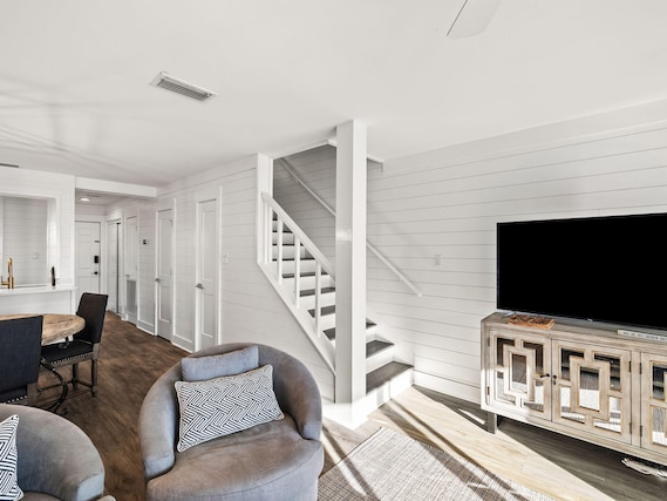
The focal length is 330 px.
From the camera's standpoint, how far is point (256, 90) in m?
2.17

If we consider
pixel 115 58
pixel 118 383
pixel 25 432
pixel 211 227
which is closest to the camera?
pixel 25 432

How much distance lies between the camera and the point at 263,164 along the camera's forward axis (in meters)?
3.69

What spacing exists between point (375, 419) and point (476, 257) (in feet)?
5.72

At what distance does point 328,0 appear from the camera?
4.47 ft

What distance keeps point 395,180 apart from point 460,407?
95.1 inches

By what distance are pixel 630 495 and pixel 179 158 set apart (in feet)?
15.8

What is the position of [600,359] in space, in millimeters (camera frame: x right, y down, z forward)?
(1799, 733, 2147)

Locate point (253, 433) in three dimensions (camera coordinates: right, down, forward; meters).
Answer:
(-0.42, 0.98, 1.76)

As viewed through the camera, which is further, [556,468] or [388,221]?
[388,221]

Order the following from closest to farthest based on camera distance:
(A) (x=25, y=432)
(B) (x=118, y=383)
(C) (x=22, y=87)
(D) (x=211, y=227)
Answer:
(A) (x=25, y=432) → (C) (x=22, y=87) → (B) (x=118, y=383) → (D) (x=211, y=227)

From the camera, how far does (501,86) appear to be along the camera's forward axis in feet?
6.76

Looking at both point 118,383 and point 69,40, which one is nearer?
point 69,40

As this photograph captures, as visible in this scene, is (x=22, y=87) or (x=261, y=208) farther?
(x=261, y=208)

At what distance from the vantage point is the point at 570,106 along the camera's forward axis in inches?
92.2

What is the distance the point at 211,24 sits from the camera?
4.96 ft

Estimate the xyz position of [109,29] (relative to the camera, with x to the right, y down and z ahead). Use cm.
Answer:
(-105, -103, 156)

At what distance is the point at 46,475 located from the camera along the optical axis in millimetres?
1356

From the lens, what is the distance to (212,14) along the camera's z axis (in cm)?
145

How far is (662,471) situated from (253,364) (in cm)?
277

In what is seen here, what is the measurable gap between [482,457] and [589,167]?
7.70 ft

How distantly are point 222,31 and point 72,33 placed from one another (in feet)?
2.36

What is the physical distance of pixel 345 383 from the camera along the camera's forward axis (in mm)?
2750
